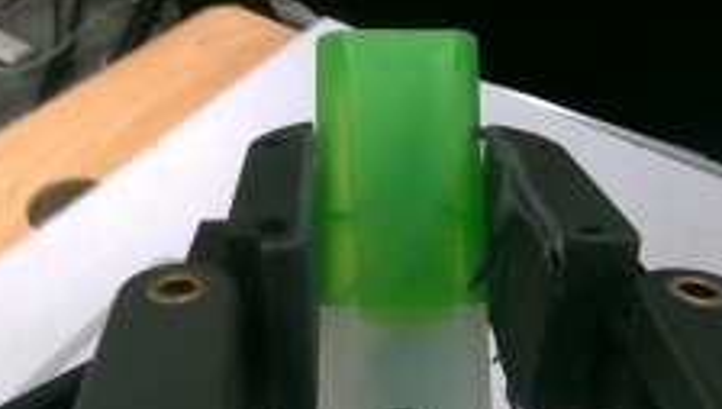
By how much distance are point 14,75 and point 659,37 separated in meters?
1.346

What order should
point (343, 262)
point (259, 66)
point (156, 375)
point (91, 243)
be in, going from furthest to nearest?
point (259, 66) > point (91, 243) > point (343, 262) > point (156, 375)

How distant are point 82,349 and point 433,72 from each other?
265 millimetres

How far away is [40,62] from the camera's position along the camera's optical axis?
5.371 feet

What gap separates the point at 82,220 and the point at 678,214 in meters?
0.347

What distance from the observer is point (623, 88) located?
1202 mm

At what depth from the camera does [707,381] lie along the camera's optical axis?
60 mm

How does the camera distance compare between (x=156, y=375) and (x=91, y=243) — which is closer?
(x=156, y=375)

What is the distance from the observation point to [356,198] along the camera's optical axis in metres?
0.091

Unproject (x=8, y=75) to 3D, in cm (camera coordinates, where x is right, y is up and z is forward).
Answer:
(-80.3, 29.2, 159.7)

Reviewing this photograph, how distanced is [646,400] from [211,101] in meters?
0.451

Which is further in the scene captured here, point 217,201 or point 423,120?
point 217,201

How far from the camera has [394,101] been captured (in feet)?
0.306

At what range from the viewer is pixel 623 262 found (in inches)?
2.92

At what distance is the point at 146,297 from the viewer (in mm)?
70

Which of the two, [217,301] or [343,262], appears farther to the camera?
[343,262]

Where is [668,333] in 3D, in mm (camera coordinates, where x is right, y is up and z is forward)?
(29, -12, 66)

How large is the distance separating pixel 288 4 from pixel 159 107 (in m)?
1.060

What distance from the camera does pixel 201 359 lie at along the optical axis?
6.2 centimetres

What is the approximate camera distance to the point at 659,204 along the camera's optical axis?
43.6 centimetres

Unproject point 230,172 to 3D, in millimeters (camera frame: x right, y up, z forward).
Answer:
(-75, 18, 404)

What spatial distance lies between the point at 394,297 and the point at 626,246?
0.099ft

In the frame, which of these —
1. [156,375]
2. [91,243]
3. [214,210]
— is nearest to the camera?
[156,375]
